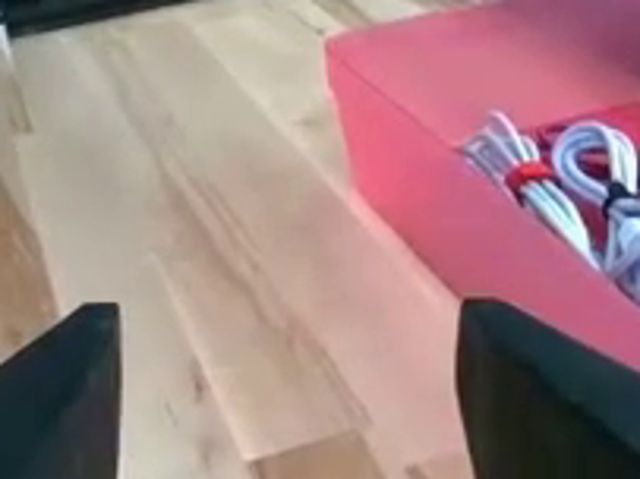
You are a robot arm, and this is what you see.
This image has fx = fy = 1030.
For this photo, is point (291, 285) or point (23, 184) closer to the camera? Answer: Point (291, 285) is closest.
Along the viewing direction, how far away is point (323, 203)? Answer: 47.1 cm from the camera.
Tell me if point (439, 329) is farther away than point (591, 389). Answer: yes
